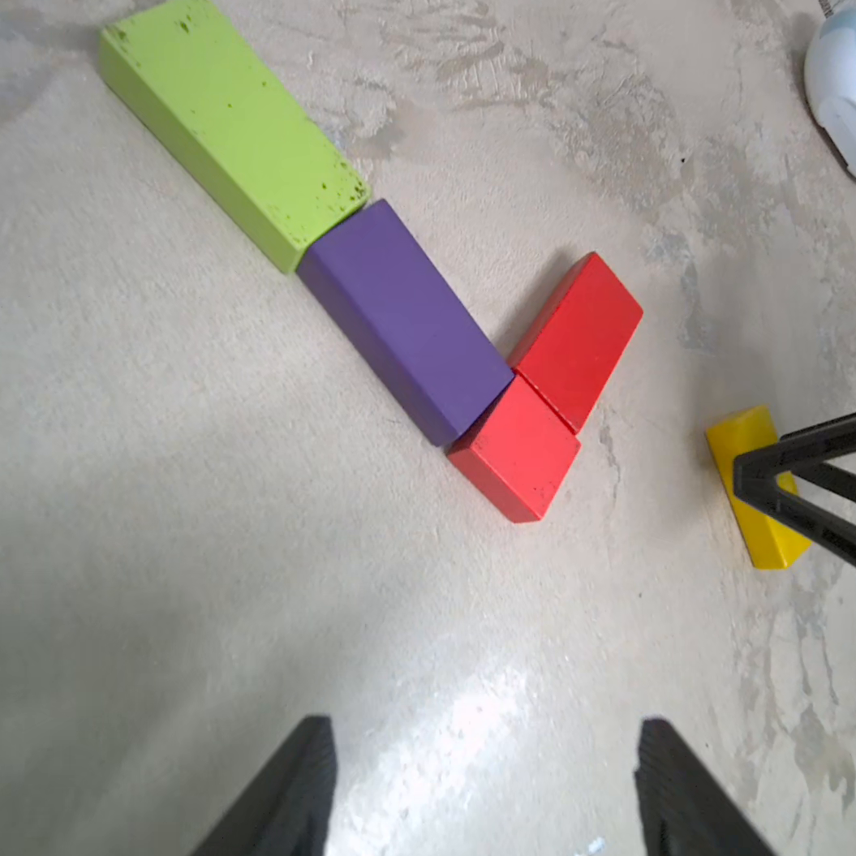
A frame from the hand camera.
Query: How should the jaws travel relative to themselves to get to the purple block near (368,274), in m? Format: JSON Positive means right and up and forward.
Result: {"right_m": -0.034, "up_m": 0.059, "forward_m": 0.086}
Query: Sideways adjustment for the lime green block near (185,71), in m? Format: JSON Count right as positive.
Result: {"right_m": -0.075}
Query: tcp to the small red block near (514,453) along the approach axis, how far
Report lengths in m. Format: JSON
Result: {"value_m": 0.078}
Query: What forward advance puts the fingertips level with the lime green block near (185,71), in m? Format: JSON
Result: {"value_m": 0.093}
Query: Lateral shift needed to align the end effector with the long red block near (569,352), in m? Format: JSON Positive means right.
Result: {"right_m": 0.024}
